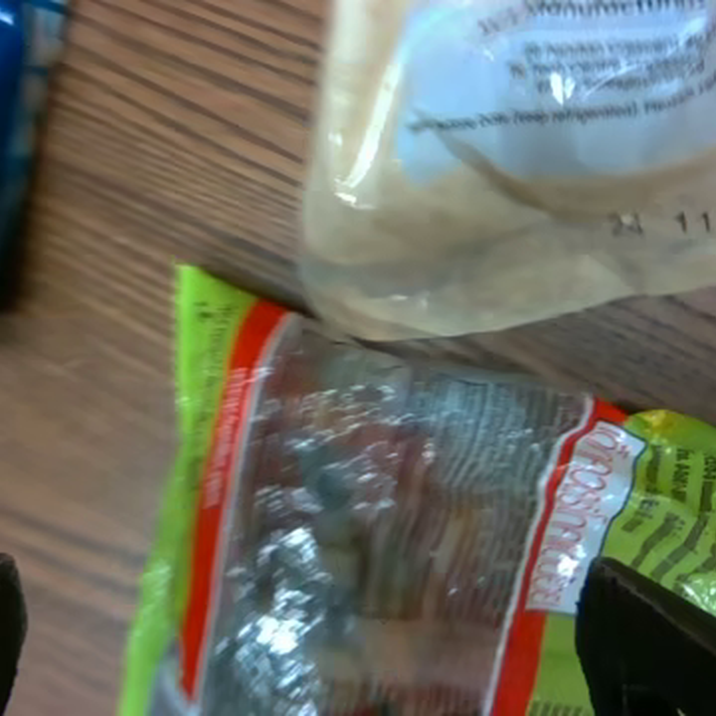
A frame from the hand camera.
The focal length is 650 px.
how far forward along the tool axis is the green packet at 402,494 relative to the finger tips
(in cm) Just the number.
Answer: 5.6
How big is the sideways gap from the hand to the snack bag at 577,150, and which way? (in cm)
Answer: right: 4.5
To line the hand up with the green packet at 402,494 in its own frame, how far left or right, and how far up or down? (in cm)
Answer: right: 2.5, down: 2.4
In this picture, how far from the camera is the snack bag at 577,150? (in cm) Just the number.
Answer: 10.3
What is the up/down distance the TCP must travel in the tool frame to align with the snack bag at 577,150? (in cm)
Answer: up: 5.8
